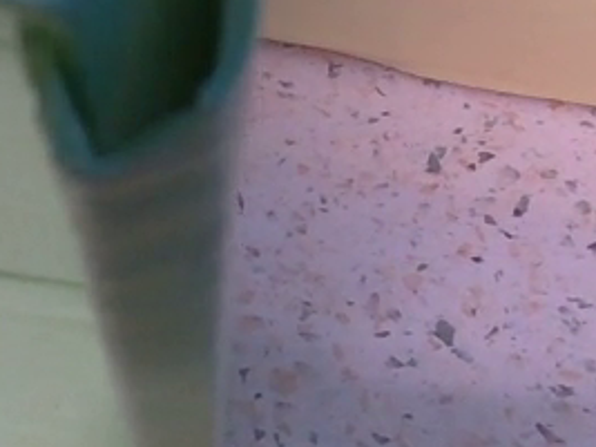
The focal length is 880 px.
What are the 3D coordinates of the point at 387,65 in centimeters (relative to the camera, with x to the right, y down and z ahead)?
(1.6, -2.9, 16.4)

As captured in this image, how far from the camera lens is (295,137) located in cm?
15.6

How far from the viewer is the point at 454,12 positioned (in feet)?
0.495

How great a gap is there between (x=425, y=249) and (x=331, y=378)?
0.092 ft

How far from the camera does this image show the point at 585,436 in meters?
0.138

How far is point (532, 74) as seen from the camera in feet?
0.529

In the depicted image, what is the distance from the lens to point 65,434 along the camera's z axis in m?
0.123

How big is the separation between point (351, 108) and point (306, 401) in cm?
5.5

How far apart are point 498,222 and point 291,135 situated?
1.50 inches

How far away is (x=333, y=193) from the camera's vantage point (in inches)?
5.97

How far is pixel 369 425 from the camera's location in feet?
0.439

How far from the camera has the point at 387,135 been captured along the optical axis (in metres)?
0.159

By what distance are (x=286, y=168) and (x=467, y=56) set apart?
1.50 inches

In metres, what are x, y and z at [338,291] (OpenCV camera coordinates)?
(0.006, 0.011, 0.143)

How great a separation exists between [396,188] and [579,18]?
0.041 meters

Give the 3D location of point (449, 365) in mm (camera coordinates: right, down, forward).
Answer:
(23, 22, 140)

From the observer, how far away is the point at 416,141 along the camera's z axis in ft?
0.522
